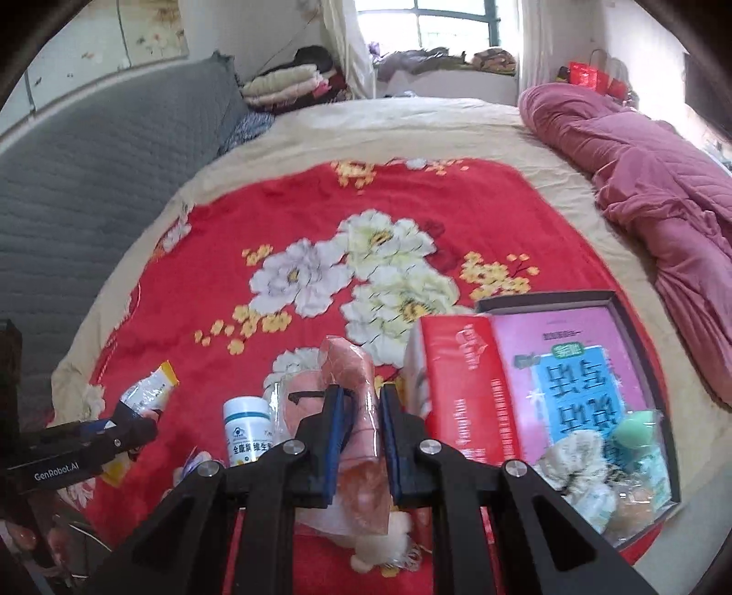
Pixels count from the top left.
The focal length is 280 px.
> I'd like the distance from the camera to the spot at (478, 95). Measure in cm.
190.3
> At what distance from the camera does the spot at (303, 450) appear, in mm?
74
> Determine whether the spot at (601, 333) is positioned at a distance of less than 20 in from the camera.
yes
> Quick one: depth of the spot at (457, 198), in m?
0.468
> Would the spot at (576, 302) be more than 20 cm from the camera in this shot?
yes
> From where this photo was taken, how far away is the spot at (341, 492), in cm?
10.8
